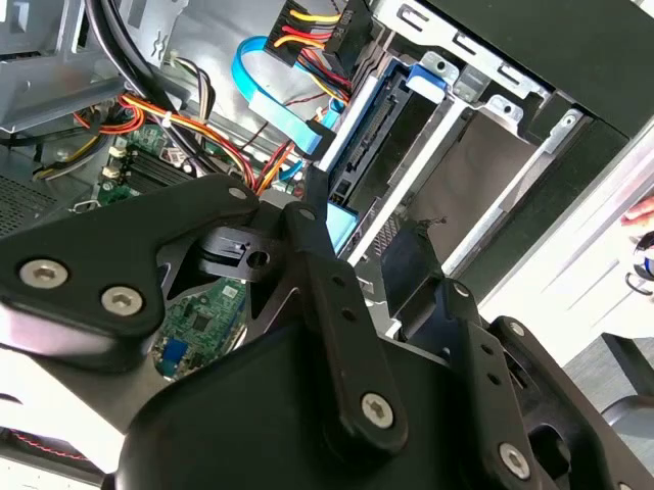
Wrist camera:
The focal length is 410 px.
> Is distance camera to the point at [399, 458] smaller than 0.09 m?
Yes
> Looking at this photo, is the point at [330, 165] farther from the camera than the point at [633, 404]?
No
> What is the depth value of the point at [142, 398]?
0.064 m
